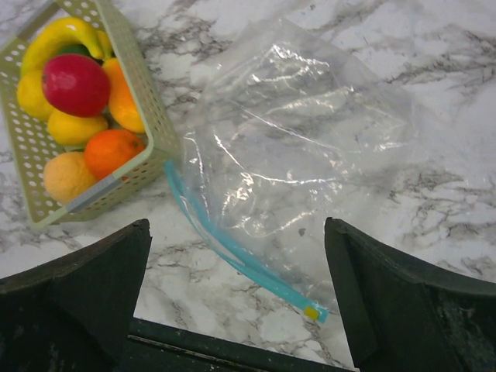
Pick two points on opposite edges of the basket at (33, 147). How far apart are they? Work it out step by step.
True span ≈ 21.9 cm
Edge pixels: (5, 127), (154, 88)
Span in pixels = sqrt((154 - 5)^2 + (127 - 88)^2) = 154 px
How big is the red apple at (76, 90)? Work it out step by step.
True span ≈ 7.2 cm
Edge pixels: (76, 54), (76, 115)
Span in pixels = 115 - 54 = 61 px
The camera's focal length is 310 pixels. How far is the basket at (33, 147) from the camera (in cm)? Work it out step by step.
Distance = focal length * true span / span in pixels = 310 * 21.9 / 154 = 44.1 cm
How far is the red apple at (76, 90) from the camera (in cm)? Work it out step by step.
Distance = focal length * true span / span in pixels = 310 * 7.2 / 61 = 36.6 cm
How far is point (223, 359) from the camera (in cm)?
36.7
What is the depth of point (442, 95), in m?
0.31
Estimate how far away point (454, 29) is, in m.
0.32
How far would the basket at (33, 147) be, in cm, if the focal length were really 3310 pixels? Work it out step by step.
Distance = focal length * true span / span in pixels = 3310 * 21.9 / 154 = 470.7 cm
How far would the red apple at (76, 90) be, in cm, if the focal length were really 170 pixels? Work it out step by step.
Distance = focal length * true span / span in pixels = 170 * 7.2 / 61 = 20.1 cm
